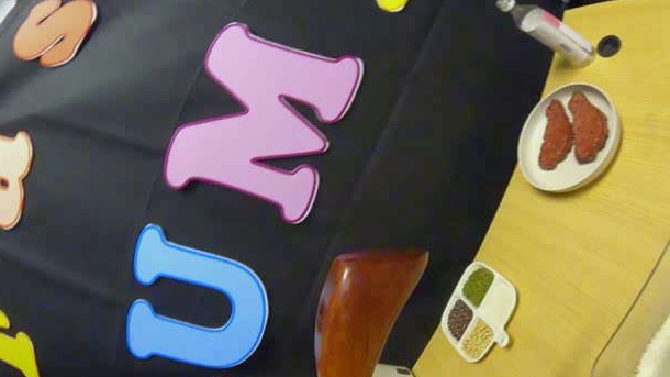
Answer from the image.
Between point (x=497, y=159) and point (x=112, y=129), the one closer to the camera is point (x=112, y=129).
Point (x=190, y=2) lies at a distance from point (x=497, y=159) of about 73.9 cm.
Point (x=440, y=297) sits 69.6 cm from the camera.
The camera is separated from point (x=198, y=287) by 63.5 cm.
